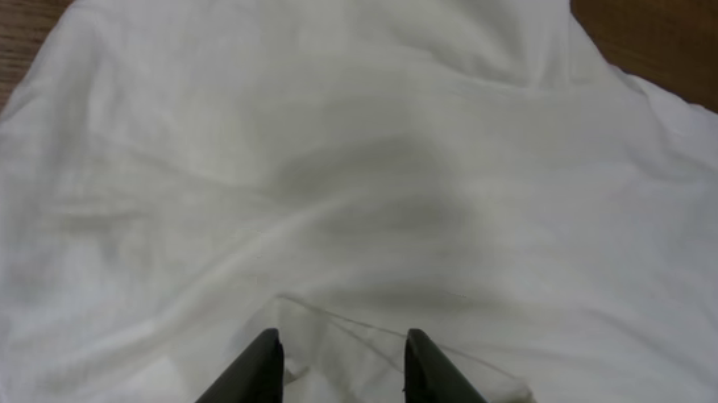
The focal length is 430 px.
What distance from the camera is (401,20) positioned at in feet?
0.608

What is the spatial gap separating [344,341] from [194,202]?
9.1 cm

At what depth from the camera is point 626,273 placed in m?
0.276

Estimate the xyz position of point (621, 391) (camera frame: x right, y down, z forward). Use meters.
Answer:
(0.177, 0.129, 0.291)

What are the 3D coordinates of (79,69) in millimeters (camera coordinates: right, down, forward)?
(-92, -44, 138)

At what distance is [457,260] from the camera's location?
0.216 meters

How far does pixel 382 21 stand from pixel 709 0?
24.0 cm

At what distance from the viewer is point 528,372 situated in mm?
249

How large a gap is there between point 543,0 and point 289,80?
0.142 metres

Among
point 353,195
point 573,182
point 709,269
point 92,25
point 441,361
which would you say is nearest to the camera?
point 441,361

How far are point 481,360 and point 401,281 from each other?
0.073 metres

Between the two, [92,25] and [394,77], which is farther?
[394,77]

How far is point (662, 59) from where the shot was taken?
264 millimetres

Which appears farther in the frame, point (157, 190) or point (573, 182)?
point (573, 182)

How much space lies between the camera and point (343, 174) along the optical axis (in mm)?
183

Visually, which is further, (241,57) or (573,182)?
(573,182)

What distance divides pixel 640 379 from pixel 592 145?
176mm

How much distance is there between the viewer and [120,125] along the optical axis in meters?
0.145

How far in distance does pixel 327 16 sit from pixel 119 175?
3.93 inches

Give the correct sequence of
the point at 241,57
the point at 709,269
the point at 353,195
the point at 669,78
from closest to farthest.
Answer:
the point at 241,57, the point at 353,195, the point at 669,78, the point at 709,269

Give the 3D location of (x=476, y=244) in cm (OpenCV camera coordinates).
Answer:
(5.9, 2.2, 21.9)

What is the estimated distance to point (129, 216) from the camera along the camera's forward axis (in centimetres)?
15.0

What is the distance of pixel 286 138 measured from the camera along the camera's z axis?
0.559 ft
